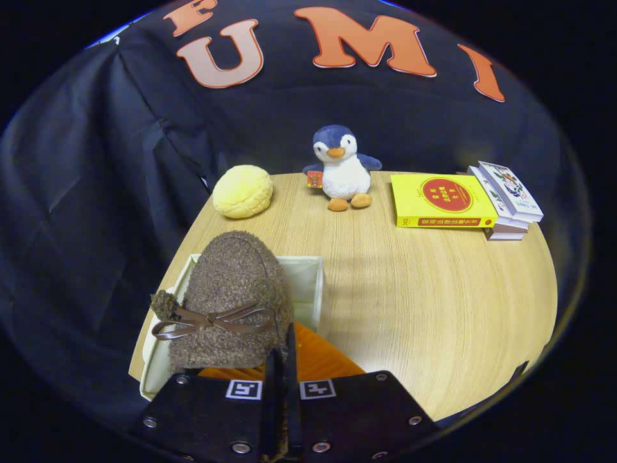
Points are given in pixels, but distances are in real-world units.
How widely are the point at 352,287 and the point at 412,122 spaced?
1.924 ft

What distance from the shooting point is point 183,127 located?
0.722 meters

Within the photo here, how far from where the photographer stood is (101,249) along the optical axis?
50.9 cm

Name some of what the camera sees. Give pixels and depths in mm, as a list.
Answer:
- orange ribbed sheet (321, 360): 92 mm
- white fabric storage box (309, 283): 277 mm
- thin bow (211, 320): 106 mm

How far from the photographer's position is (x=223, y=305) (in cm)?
11.8

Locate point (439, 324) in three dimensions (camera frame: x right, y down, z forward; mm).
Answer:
(251, 189, 298)

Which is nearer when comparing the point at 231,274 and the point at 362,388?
the point at 362,388

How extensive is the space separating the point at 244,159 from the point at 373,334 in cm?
89.2

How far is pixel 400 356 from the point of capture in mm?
274

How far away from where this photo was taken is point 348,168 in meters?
0.483

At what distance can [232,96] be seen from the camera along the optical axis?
580mm

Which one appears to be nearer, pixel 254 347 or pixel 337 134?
pixel 254 347

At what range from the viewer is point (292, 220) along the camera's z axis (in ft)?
1.801

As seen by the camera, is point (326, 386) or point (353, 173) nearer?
point (326, 386)

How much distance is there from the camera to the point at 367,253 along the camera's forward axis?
0.441 metres

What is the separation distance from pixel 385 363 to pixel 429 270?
8.86 inches

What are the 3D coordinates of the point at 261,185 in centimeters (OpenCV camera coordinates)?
(-11.9, -13.9, 52.9)

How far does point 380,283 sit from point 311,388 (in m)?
0.357
